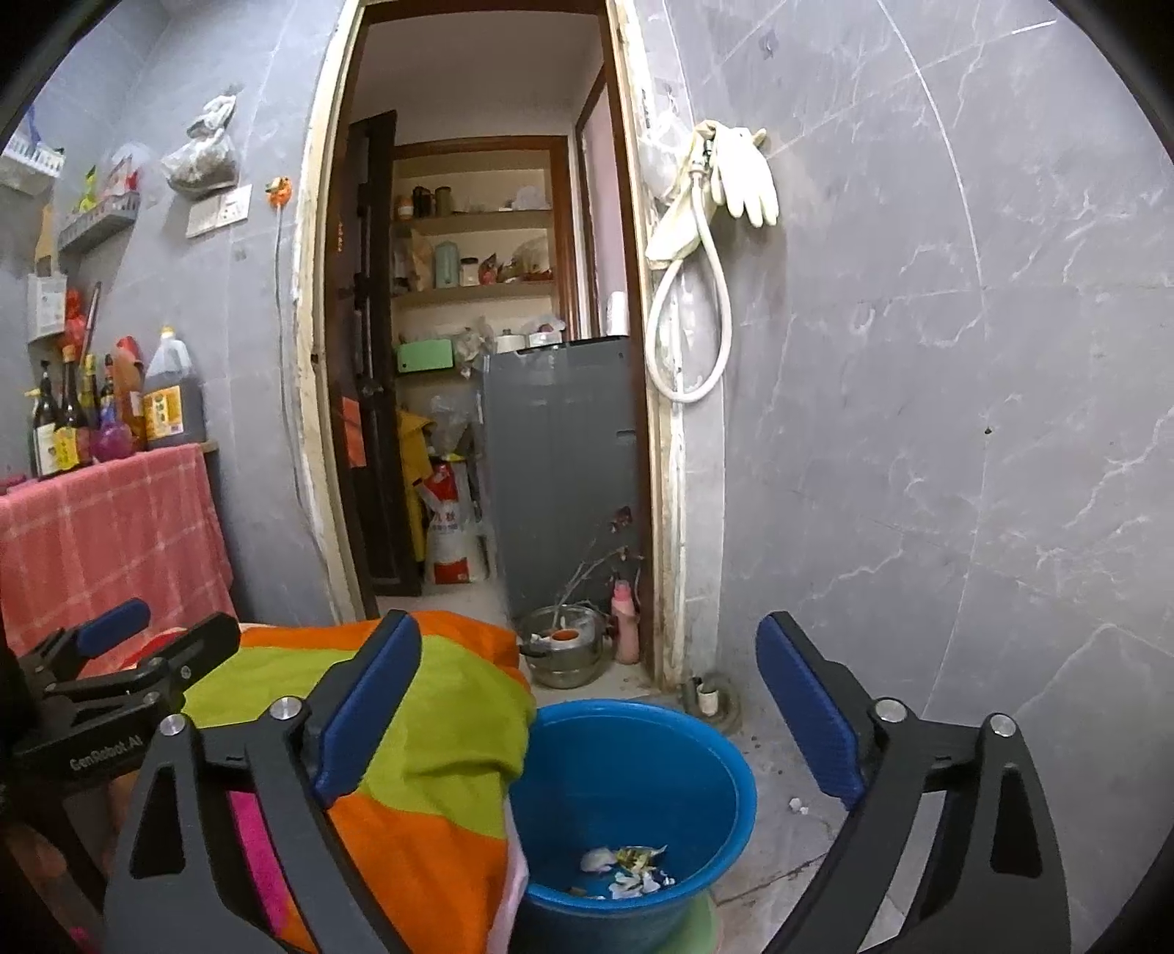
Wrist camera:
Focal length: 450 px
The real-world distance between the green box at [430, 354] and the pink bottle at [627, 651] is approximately 1428 mm.
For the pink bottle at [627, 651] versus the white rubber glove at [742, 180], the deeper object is the pink bottle.
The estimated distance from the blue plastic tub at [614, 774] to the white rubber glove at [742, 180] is 856 mm.
